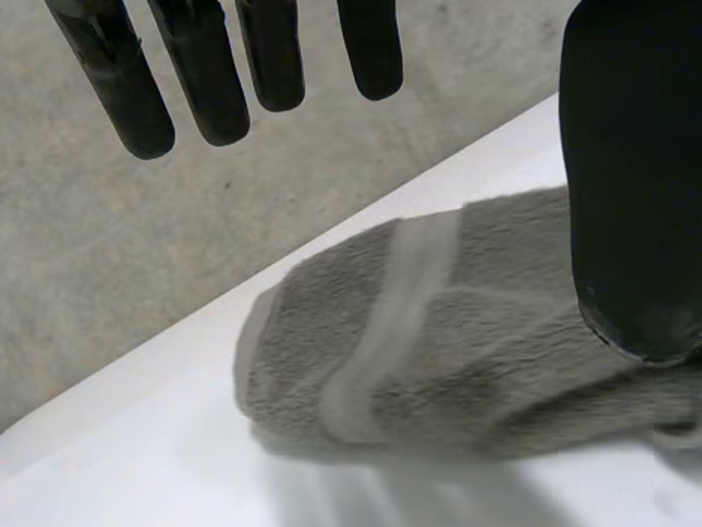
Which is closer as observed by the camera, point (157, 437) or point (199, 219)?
point (157, 437)

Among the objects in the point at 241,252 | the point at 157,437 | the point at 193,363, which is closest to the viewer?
the point at 157,437

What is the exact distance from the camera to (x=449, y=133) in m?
0.69

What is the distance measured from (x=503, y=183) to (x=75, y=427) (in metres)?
0.46

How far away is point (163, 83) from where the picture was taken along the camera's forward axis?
59.5cm

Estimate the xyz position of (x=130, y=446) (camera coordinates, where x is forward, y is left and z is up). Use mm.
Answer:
(484, 178, -148)

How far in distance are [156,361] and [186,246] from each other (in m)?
0.12

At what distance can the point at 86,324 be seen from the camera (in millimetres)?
630

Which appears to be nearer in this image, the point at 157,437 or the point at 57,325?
the point at 157,437

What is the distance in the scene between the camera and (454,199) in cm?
57.8

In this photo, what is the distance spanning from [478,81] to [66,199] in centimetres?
46.8

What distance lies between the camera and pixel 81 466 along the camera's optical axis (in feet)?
1.60

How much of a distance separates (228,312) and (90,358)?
0.16 meters

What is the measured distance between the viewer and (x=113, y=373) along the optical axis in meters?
0.62

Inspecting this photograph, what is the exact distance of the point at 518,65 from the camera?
0.69 m

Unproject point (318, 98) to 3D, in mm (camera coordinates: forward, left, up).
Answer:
(638, 36, 181)

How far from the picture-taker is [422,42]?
652 millimetres

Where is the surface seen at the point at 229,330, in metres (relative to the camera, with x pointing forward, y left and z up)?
(0.577, 0.118, -0.065)

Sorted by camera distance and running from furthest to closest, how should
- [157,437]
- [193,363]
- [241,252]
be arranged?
1. [241,252]
2. [193,363]
3. [157,437]

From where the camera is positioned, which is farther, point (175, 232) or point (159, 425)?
point (175, 232)

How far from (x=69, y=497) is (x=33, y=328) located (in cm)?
22.6

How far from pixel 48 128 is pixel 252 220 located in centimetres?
21.9

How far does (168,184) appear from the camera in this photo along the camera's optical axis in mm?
619
